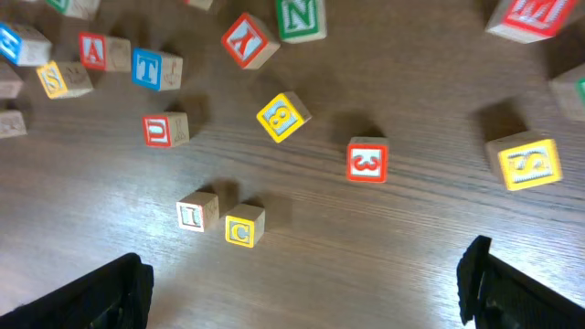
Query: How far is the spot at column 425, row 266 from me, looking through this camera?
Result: Looks like 275 millimeters.
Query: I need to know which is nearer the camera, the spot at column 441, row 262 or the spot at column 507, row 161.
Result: Going with the spot at column 507, row 161.
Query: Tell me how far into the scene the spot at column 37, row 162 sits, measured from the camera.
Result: It's roughly 389 millimeters from the lens.
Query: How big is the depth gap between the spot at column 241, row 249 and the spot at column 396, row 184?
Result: Something like 72 millimeters.
